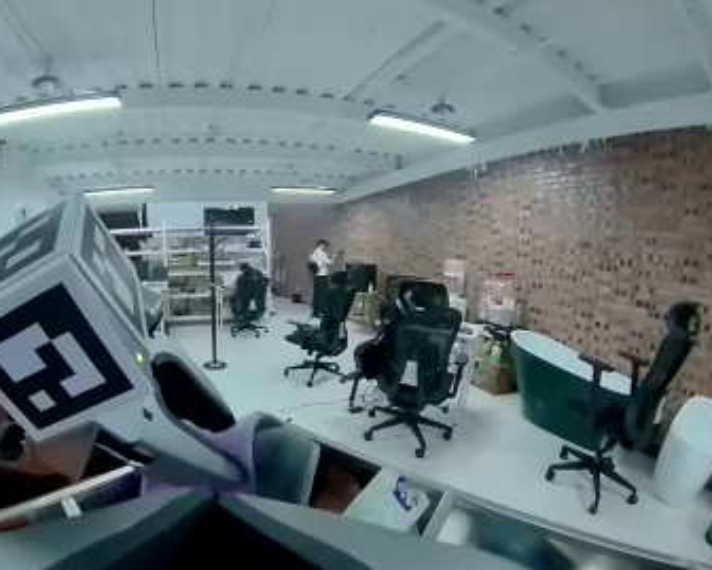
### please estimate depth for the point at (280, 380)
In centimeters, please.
306.5 centimeters or so.

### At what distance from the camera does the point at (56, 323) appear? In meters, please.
Around 0.081 meters.

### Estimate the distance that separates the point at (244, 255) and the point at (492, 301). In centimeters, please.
Close to 323.6 centimeters.

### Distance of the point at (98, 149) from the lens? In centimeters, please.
I'd say 315.6 centimeters.

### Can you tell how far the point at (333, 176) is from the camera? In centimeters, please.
I'd say 516.7 centimeters.

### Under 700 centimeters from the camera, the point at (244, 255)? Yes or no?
yes

